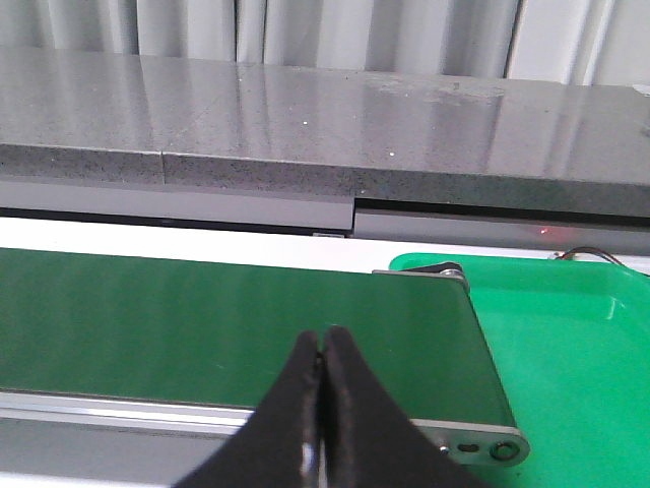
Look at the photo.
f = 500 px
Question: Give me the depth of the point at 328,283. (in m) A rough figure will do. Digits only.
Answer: 0.39

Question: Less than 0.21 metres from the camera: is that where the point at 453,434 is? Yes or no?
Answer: No.

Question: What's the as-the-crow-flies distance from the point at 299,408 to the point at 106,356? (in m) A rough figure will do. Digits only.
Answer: 0.27

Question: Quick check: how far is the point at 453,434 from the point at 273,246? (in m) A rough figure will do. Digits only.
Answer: 0.34

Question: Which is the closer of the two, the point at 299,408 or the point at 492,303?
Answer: point at 299,408

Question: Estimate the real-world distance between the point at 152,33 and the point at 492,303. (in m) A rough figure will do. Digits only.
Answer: 0.94

